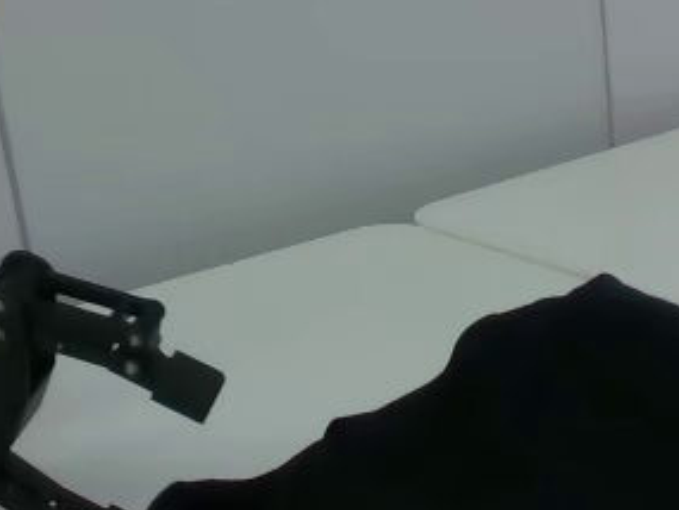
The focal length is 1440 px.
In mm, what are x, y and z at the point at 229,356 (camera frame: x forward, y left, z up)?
(658, 50, -46)

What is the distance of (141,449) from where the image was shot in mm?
573

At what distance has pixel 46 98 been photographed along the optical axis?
2.606ft

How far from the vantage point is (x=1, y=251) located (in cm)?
80.5

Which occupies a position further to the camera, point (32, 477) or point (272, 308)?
point (272, 308)

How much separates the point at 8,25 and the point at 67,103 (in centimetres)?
5.5

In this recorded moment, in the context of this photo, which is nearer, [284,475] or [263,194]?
[284,475]

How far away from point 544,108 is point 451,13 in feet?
0.313

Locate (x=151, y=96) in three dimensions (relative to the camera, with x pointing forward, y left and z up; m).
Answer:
(0.821, 0.108, 0.091)

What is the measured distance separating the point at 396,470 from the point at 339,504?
2.9 cm

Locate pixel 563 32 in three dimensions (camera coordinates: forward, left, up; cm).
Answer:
(93.0, -14.2, 14.2)

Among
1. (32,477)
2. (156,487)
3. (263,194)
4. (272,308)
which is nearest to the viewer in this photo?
(32,477)

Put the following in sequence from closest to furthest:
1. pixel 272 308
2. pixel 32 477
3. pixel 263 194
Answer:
pixel 32 477 < pixel 272 308 < pixel 263 194

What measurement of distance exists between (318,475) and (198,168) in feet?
1.220

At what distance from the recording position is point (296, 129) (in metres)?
0.866

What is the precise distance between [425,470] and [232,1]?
0.401 meters

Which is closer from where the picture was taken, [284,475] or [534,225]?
[284,475]

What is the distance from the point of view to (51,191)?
809mm

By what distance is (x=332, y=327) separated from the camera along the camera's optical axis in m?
0.680

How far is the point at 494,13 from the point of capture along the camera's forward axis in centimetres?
90.5

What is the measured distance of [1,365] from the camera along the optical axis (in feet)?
1.433

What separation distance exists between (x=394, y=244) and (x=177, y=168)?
141 millimetres

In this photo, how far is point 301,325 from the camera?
0.688 metres
